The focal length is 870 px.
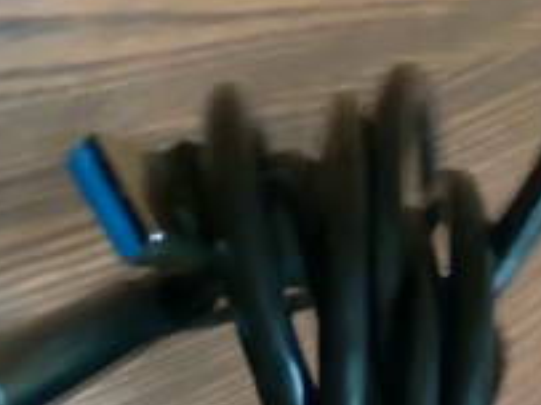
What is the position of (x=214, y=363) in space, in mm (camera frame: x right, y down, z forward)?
(-16, 48, 257)

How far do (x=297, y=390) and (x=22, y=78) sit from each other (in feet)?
0.460

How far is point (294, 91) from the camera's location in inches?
10.32

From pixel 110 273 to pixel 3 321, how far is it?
30 millimetres

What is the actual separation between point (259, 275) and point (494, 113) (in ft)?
0.785

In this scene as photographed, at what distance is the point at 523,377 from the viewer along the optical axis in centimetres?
36.0

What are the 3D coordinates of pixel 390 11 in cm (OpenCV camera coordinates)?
(3.9, -6.0, 28.2)

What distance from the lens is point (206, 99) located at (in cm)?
24.3

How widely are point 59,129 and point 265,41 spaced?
0.214ft

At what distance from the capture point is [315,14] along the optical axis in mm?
263

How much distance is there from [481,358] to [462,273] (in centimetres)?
1.1

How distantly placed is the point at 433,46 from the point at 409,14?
1.6 cm

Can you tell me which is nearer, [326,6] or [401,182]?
[401,182]

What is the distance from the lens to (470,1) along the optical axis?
0.304 m

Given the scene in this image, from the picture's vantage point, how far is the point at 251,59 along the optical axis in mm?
251

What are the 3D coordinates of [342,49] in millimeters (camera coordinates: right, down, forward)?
(23, -46, 271)

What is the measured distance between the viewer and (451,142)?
1.012ft

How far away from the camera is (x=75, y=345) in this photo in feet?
0.506

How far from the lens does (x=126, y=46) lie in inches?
8.95
